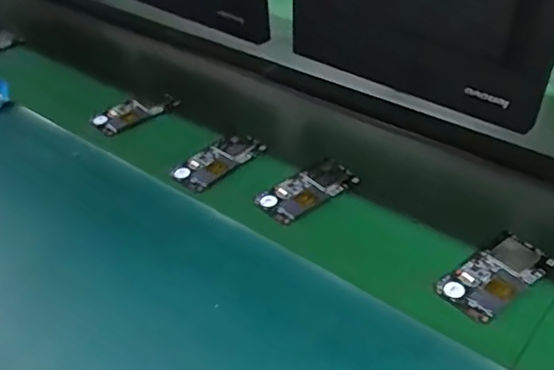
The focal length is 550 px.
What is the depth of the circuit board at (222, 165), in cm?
72.4
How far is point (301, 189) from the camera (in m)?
0.671
